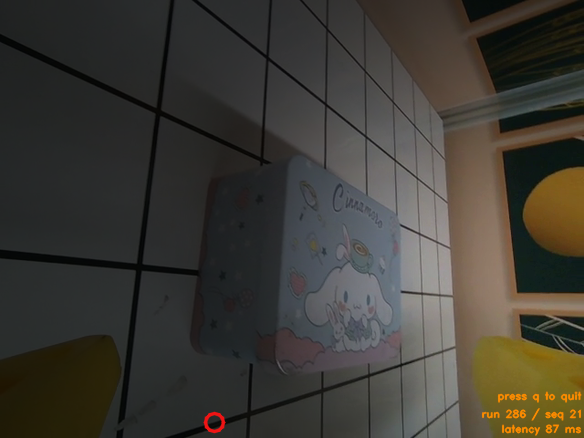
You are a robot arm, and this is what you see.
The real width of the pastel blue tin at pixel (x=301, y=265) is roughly 0.126 m.
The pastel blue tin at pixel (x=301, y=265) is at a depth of 0.212 m.
